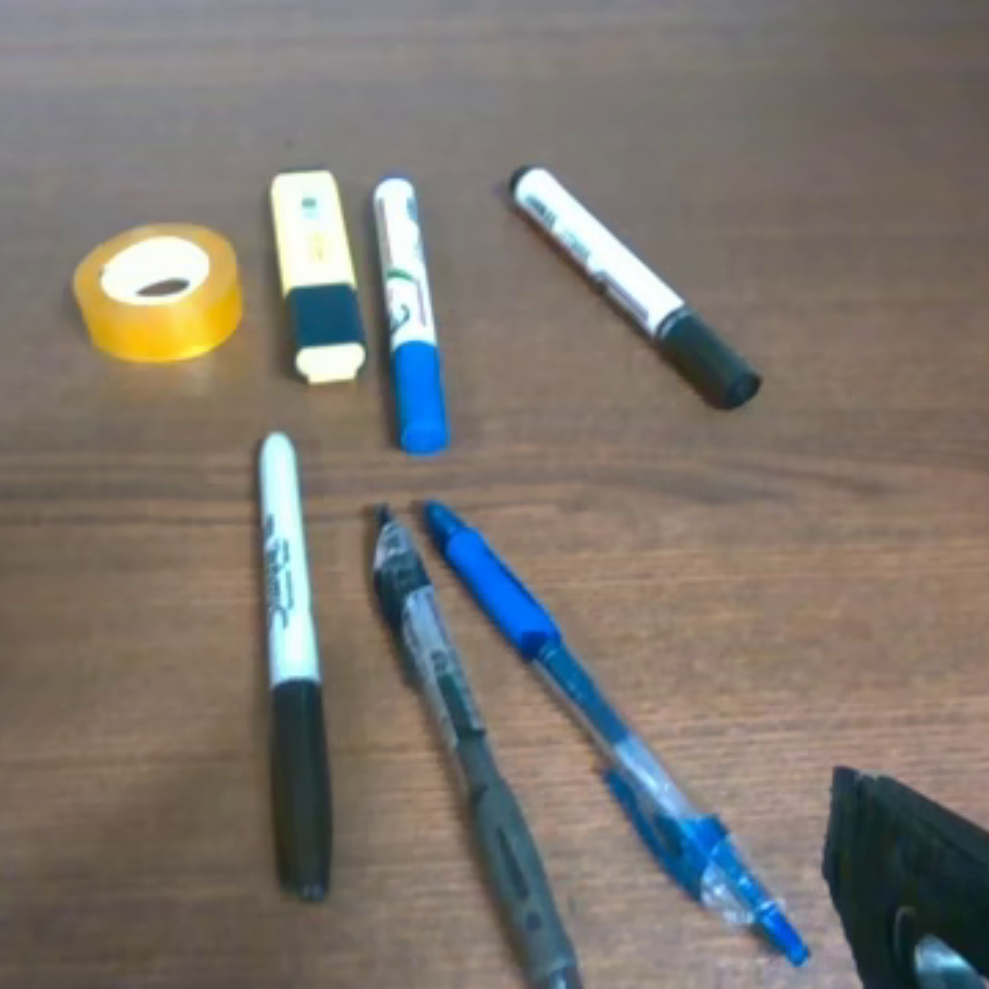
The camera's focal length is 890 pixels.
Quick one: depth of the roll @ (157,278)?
It's roughly 30.7 centimeters from the lens.
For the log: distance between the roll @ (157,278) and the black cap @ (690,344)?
About 18.3 centimeters.
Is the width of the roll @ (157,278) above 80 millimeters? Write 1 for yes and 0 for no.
0
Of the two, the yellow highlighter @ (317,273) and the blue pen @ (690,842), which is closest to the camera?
The blue pen is nearer.
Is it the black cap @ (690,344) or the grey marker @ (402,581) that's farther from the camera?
Looks like the black cap.
